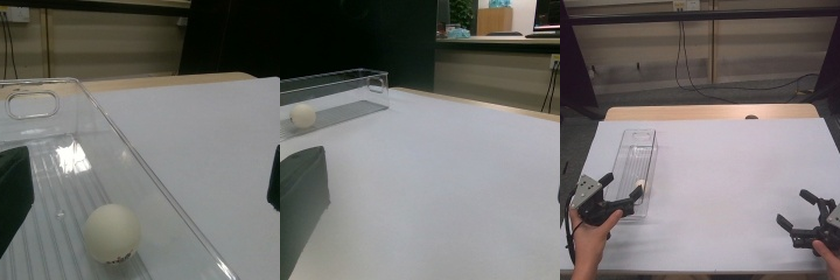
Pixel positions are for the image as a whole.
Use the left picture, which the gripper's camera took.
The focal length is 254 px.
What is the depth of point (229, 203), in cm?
25.2
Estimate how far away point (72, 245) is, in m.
0.195
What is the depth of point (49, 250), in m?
0.190
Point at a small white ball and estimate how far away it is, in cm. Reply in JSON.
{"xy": [111, 232], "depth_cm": 16.7}
